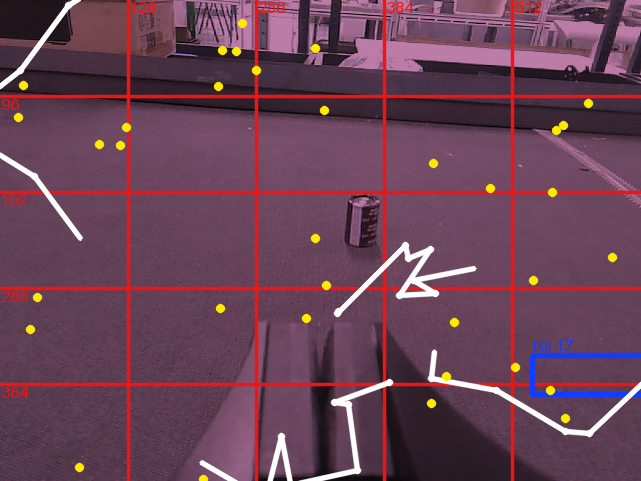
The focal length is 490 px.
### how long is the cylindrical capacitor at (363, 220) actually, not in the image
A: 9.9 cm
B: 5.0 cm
B

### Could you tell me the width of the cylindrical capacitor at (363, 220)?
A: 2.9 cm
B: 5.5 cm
A

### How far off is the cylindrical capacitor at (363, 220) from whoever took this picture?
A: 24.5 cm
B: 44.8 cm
B

